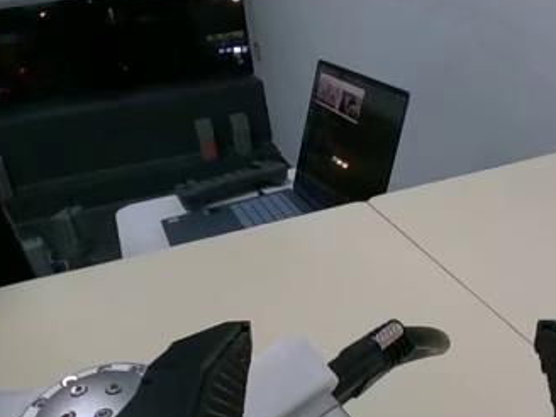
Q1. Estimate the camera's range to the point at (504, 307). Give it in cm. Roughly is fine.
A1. 48 cm

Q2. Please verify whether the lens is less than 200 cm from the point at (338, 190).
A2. yes

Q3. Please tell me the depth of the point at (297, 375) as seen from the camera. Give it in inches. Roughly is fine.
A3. 6 in

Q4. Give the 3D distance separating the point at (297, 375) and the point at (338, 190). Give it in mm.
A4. 841 mm

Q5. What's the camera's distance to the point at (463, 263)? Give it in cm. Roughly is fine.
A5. 54 cm

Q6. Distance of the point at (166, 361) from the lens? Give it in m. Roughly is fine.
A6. 0.08 m

